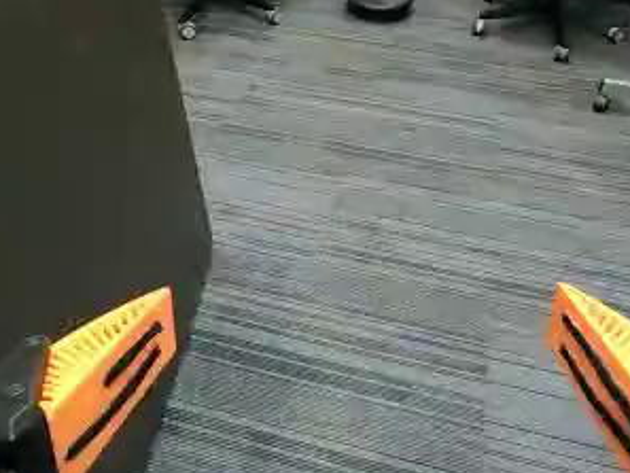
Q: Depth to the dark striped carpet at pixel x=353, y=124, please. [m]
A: around 1.696 meters
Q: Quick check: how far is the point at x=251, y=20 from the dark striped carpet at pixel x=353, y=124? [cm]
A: around 86.9 centimeters
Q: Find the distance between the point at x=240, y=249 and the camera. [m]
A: around 1.351 meters
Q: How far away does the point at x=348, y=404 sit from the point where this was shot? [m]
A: around 1.084 meters
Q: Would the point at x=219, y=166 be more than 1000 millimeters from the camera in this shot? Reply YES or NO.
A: YES
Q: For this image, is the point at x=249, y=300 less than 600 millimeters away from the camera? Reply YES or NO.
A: NO
